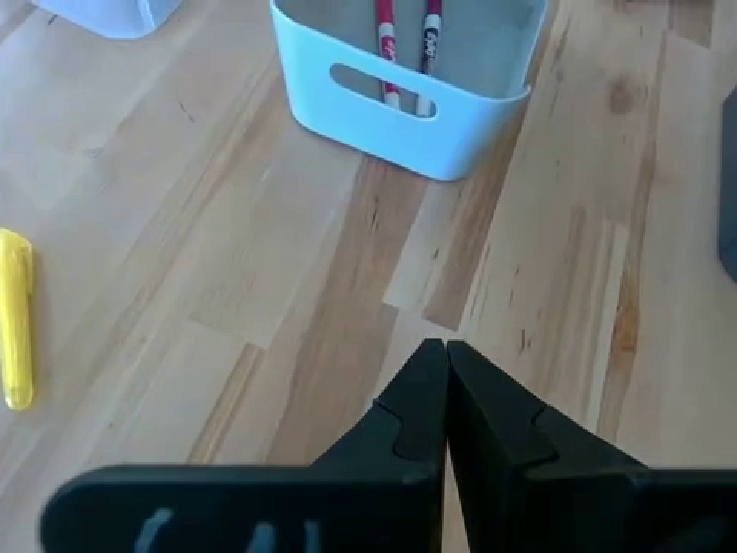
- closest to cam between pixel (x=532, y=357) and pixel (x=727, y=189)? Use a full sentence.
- Of pixel (x=532, y=357) and pixel (x=727, y=189), nearest the camera position is pixel (x=532, y=357).
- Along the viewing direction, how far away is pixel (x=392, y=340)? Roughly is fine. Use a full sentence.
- Along the camera's viewing axis, pixel (x=392, y=340) is 10 inches out.
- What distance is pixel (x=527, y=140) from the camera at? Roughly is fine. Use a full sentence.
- The estimated depth of pixel (x=527, y=140) from the camera is 13 inches.
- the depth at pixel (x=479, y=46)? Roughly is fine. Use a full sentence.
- The camera sees pixel (x=479, y=46) at a depth of 14 inches.
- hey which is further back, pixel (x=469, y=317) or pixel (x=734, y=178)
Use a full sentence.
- When pixel (x=469, y=317) and pixel (x=734, y=178) are compared by camera distance, the farther is pixel (x=734, y=178).
